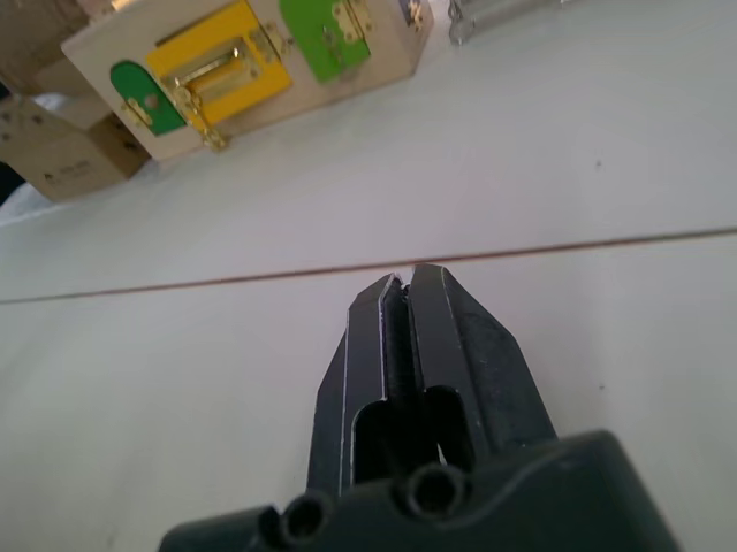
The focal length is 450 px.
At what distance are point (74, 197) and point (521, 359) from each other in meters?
0.62

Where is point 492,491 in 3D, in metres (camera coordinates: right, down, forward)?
(0.013, 0.024, 0.050)

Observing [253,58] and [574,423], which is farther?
[253,58]

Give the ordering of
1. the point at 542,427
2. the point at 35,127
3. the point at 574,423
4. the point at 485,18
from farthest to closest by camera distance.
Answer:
the point at 35,127
the point at 485,18
the point at 574,423
the point at 542,427

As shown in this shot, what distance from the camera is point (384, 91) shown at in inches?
13.14

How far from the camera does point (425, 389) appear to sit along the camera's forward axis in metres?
0.06

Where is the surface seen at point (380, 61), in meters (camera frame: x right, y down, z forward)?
(0.007, -0.154, 0.327)

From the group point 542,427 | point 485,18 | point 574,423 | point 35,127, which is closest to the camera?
point 542,427

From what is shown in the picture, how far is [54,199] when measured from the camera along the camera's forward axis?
1.832 feet

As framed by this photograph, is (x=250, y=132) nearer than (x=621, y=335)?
No

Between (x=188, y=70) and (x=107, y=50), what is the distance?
3.29 inches

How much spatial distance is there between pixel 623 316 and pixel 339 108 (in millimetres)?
281

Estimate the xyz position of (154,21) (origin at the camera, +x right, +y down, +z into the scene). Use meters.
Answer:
(-0.169, -0.198, 0.350)

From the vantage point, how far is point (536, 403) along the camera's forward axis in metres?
0.06

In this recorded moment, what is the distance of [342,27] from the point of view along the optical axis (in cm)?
31.6

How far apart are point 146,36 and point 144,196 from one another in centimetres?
13.9

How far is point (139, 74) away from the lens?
1.279 feet

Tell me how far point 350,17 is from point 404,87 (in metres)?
0.06

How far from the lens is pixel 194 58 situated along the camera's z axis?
0.36 meters

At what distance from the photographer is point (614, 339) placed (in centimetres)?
12.3

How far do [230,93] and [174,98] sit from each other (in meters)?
0.05

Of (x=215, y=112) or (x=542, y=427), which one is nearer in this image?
(x=542, y=427)

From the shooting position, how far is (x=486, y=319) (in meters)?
0.07
